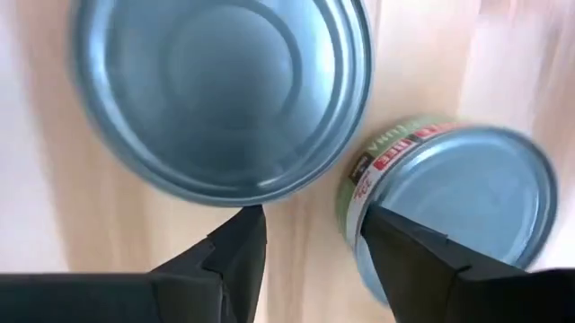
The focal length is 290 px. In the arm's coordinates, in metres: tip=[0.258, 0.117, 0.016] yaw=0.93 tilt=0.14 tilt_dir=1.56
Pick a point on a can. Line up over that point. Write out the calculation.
Can: pixel (455, 173)
Spot straight below the gripper: (310, 194)
Gap right in the image ≈ 0.047 m
Gap up in the image ≈ 0.017 m
Image right, in the arm's axes = (cos(yaw), sin(yaw)) = (cos(0.93), sin(0.93)) = (0.598, 0.802)
Image up, in the arm's axes = (-sin(yaw), cos(yaw)) = (-0.802, 0.598)
Move = gap right × image right + gap up × image up = 0.047 × (0.598, 0.802) + 0.017 × (-0.802, 0.598) = (0.014, 0.048) m
Goal = tip + move = (0.258, 0.117) + (0.014, 0.048) = (0.272, 0.165) m
Length of the move = √(0.014² + 0.048²) = 0.050 m
Lined up before moving (within 0.02 m)? 0.050 ≥ 0.02, so no
